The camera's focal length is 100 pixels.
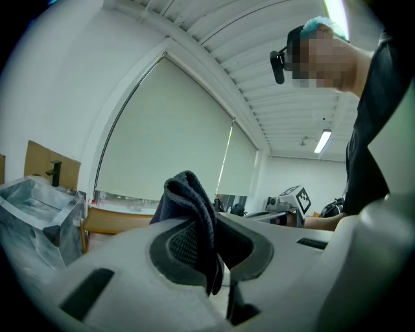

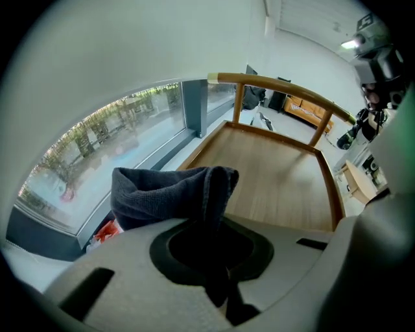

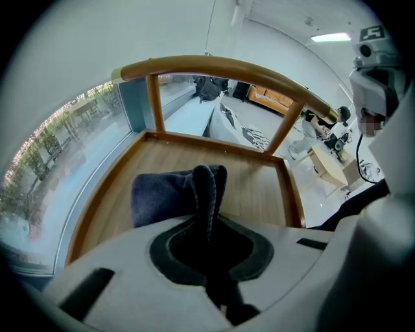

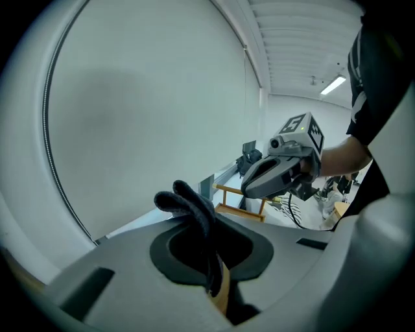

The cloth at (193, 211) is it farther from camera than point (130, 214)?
no
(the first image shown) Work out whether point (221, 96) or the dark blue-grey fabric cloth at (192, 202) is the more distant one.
Between point (221, 96) and the dark blue-grey fabric cloth at (192, 202), the more distant from the lens is point (221, 96).
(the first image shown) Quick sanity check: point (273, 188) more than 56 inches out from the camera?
yes
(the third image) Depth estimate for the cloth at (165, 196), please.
The camera sees the cloth at (165, 196) at a depth of 3.8 inches.
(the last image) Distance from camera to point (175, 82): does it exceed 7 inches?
yes
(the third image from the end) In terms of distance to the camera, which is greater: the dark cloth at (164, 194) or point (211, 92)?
Given the dark cloth at (164, 194) and point (211, 92), the farther one from the lens is point (211, 92).
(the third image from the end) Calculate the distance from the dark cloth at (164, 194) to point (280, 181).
Point (280, 181) lies at a distance from the dark cloth at (164, 194) of about 6.8 inches.
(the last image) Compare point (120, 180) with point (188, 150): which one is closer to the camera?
Measured from the camera, the closer of point (120, 180) and point (188, 150) is point (120, 180).
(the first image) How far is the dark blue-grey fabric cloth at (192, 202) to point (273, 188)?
The Euclidean distance from the dark blue-grey fabric cloth at (192, 202) to point (273, 188) measures 151.6 inches.
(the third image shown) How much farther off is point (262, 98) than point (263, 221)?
Compared with point (263, 221), point (262, 98) is farther from the lens by 91.0 inches.
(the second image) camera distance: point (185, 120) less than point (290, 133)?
yes
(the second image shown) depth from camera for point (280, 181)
From the lens, point (280, 181) is about 5.6 inches away.
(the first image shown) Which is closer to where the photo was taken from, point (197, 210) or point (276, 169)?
Depth-wise, of point (197, 210) and point (276, 169), the nearer is point (197, 210).
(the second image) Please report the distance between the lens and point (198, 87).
The distance from the camera to point (198, 87) is 16.9 inches.
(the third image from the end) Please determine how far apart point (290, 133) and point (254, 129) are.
The vector from point (290, 133) to point (254, 129) has a length of 85.7 inches.
